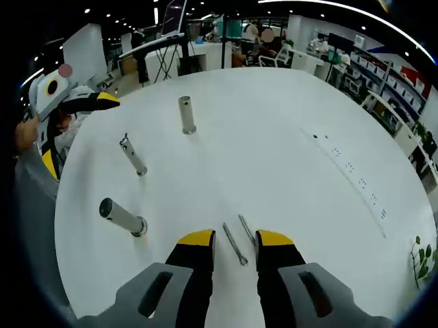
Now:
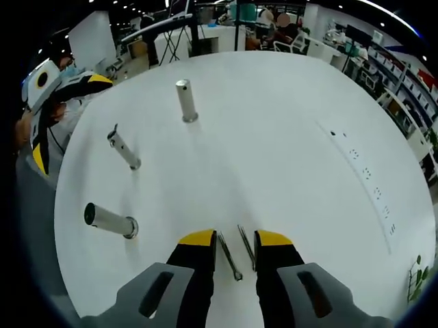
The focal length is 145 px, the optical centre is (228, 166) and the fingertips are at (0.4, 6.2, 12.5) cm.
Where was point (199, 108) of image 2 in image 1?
[197, 121]
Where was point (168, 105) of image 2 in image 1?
[166, 119]
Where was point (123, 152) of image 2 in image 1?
[132, 158]
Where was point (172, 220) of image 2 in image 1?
[179, 218]
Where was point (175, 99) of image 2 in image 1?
[175, 114]
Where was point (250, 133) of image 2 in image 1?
[243, 142]
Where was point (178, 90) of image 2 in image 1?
[180, 105]
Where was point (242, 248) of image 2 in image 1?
[245, 235]
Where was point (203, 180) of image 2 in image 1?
[205, 182]
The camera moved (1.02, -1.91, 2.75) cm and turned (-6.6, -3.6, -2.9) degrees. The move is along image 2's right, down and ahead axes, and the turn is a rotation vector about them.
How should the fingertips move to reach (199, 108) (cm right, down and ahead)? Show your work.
Same point in image 1: (197, 121)
Lens distortion: small
Corrected for the turn = (197, 121) rotated by (6.6, 3.6, 2.9) degrees = (208, 101)
Shift in x = 208 - 199 = 9 px, too small to triangulate
Estimated depth ≈ 23.1 cm
Right of the camera ≈ -4.9 cm
Down from the camera ≈ -10.0 cm
Offset = (right, down, depth) - fingertips = (-4.9, -10.0, 23.1) - (0.4, 6.2, 12.5) = (-5.3, -16.2, 10.6) cm
Would closing now pinch that exact spot? no
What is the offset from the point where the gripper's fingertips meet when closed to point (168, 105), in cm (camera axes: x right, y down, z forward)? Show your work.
Same point in image 1: (166, 119)
Lens distortion: too large to triangulate
Estimated depth ≈ 24.0 cm
Right of the camera ≈ -11.4 cm
Down from the camera ≈ -11.6 cm
Offset = (right, down, depth) - fingertips = (-11.4, -11.6, 24.0) - (0.4, 6.2, 12.5) = (-11.8, -17.8, 11.5) cm
Would closing now pinch that exact spot? no
